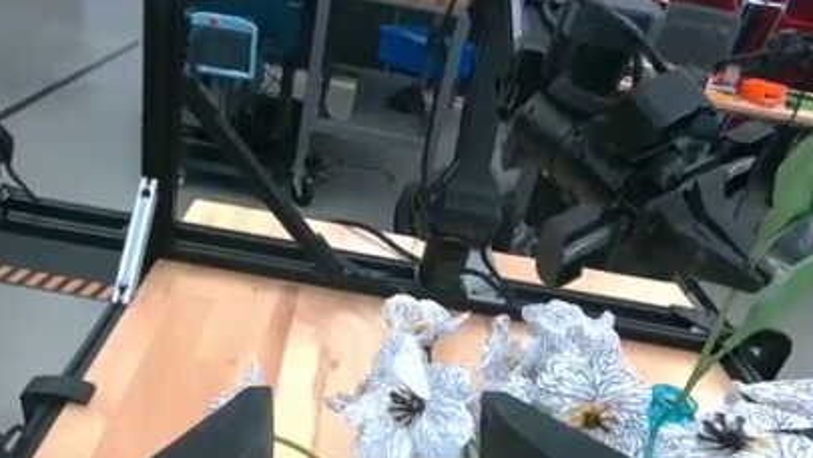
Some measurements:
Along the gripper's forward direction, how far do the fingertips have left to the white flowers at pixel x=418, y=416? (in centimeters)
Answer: I'd say 4.7 centimeters.
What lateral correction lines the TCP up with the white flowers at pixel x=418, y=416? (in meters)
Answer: Something like 0.014 meters to the right.
